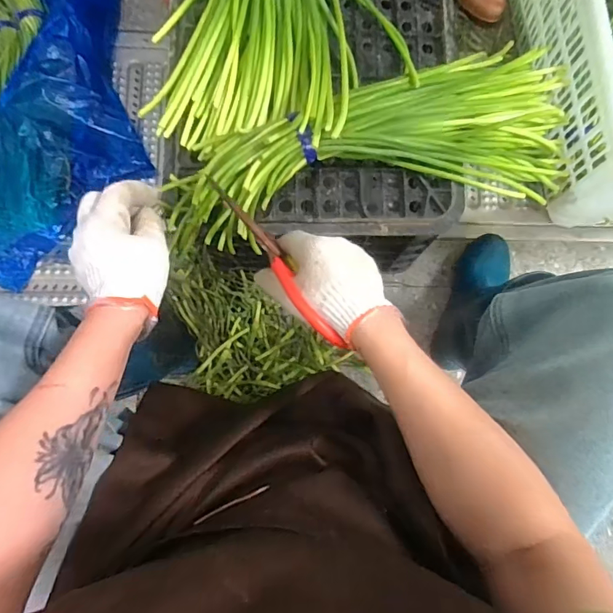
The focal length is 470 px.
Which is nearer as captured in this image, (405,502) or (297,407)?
(405,502)

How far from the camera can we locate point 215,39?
0.514 m

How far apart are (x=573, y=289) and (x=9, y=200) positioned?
2.540 ft

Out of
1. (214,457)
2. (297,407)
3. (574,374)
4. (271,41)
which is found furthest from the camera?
(297,407)

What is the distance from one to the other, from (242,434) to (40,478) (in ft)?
0.585

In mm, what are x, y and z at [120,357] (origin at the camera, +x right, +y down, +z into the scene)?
(-142, 38, 388)

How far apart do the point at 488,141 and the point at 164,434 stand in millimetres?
470

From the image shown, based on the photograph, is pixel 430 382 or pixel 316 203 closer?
pixel 430 382

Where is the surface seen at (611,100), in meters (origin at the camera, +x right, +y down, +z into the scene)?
(0.370, -0.250, 0.519)

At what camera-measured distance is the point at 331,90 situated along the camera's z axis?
1.550 ft

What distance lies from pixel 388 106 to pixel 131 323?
0.319 meters

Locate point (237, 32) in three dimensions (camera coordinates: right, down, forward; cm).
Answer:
(-7.3, -30.2, 50.9)

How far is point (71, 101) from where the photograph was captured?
0.753 metres

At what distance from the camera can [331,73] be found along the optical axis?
49.3 cm

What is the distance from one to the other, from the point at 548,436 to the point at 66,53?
84.3 centimetres

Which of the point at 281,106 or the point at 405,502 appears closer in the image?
the point at 405,502

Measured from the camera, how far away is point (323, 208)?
521mm

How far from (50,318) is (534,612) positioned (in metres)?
0.424

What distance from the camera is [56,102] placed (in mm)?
745

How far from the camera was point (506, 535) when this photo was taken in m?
0.303

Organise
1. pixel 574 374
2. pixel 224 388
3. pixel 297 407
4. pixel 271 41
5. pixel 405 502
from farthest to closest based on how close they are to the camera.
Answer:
pixel 224 388
pixel 297 407
pixel 271 41
pixel 405 502
pixel 574 374

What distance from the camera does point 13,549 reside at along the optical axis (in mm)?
293

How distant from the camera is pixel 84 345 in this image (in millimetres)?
370
